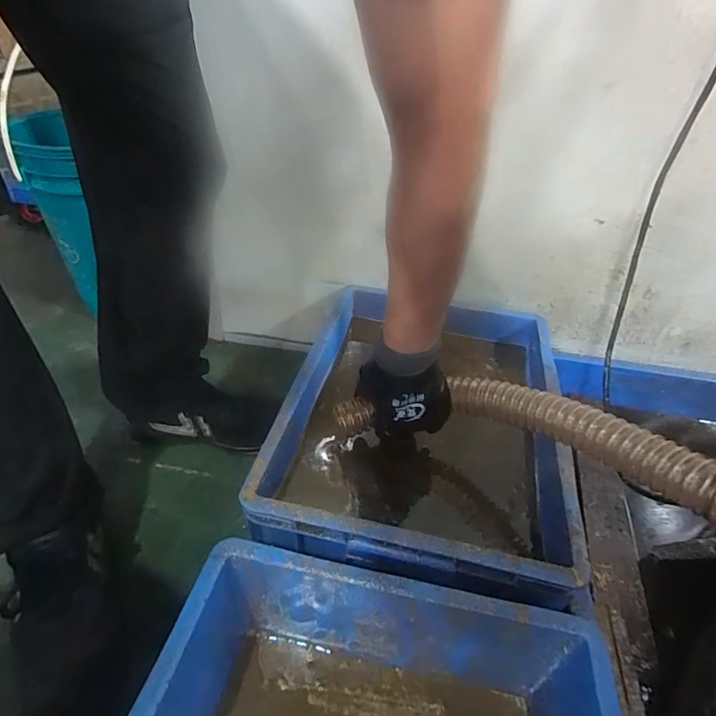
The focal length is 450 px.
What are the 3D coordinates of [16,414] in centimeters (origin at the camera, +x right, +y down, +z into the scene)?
(-33.9, 5.6, 44.9)

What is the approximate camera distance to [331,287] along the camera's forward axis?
0.839 metres

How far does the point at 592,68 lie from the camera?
1.923 feet

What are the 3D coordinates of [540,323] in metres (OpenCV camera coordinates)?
(0.305, -0.057, 0.756)

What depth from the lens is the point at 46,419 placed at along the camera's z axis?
0.505m

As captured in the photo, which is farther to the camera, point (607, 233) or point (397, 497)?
point (607, 233)

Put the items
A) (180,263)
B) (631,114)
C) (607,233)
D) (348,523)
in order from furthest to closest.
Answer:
(607,233), (631,114), (180,263), (348,523)

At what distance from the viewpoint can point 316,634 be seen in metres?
0.502

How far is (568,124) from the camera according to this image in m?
0.632

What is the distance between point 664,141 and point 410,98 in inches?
19.62

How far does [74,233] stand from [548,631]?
0.962m

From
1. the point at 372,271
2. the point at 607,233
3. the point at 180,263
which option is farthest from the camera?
the point at 372,271

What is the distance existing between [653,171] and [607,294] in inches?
7.94

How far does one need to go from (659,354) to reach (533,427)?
18.06 inches

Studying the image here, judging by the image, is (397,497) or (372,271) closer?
(397,497)

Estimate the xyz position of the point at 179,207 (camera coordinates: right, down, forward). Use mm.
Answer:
(-196, -165, 496)

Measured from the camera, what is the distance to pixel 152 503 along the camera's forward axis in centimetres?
66.3

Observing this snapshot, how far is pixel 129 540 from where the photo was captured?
0.643 m

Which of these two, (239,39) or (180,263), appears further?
(239,39)

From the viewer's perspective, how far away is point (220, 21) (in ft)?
2.040

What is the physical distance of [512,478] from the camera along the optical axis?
2.371 feet

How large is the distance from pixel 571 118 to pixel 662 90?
4.15 inches

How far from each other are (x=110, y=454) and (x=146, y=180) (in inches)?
17.76
